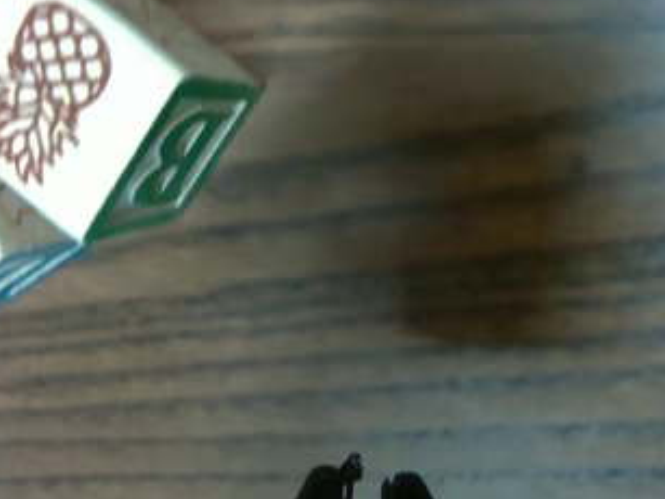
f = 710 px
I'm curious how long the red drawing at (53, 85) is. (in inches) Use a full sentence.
At its longest, the red drawing at (53, 85) measures roughly 0.9 inches.

